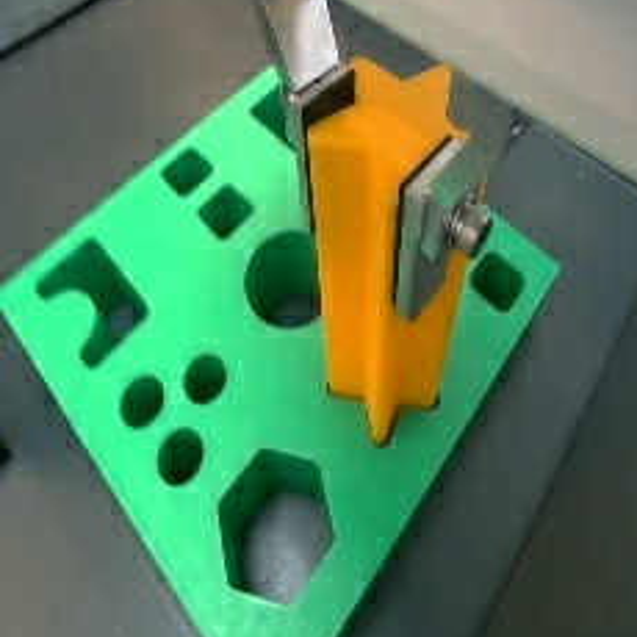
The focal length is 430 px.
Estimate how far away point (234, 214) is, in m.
0.290
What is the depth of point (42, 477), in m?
0.251
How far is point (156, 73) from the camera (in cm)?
39.7
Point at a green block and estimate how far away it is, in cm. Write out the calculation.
Pixel: (145, 322)
Edges: (52, 249), (424, 488)
Apparent span = sqrt((424 - 52)**2 + (488 - 249)**2) = 442 px
Actual span ~ 23.7 cm
Depth = focal length * actual span / apparent span = 430 * 23.7 / 442 = 23.1 cm
